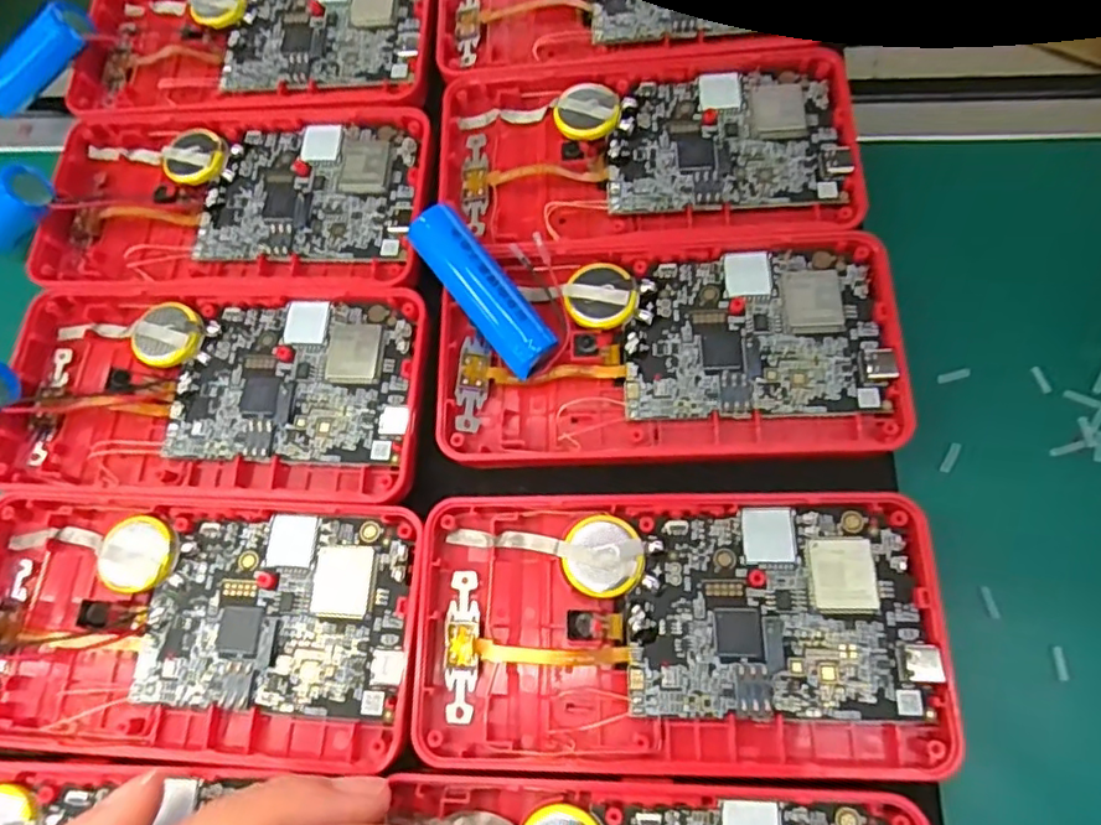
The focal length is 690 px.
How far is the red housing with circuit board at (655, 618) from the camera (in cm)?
16.2
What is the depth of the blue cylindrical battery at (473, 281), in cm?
18.8
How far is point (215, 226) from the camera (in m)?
0.208
